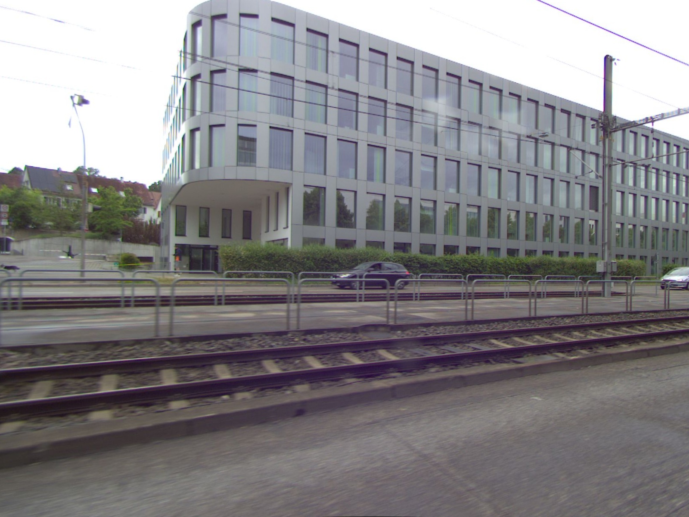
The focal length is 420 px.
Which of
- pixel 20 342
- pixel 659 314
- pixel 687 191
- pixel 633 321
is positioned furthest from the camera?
pixel 687 191

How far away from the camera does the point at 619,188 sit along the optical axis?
155ft

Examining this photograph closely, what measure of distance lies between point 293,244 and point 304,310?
1896 cm

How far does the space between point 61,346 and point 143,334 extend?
110cm

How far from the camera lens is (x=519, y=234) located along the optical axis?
39456mm

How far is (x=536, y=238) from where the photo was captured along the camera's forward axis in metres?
40.6

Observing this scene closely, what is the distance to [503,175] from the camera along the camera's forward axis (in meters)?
38.5

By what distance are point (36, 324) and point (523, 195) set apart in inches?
1554

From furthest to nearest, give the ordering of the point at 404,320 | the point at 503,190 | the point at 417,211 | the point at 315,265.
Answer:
the point at 503,190 > the point at 417,211 > the point at 315,265 > the point at 404,320

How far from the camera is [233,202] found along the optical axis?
40.7m

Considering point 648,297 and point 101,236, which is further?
point 101,236

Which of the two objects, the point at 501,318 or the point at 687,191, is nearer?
the point at 501,318

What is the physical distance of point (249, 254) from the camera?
23.5 m

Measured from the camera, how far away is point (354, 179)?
103 feet

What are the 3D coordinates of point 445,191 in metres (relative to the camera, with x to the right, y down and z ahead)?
(8.50, -5.44, 35.31)

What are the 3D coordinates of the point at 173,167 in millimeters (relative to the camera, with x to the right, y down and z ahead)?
(-14250, -7325, 36636)

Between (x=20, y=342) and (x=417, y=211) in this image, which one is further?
(x=417, y=211)

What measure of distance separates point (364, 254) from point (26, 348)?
68.9 ft

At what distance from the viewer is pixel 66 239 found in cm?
5363

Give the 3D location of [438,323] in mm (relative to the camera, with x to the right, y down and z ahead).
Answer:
(2080, 1392, 9285)

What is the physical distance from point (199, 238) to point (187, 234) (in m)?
1.12

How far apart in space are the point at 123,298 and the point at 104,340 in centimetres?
697

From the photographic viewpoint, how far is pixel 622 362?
6252 millimetres
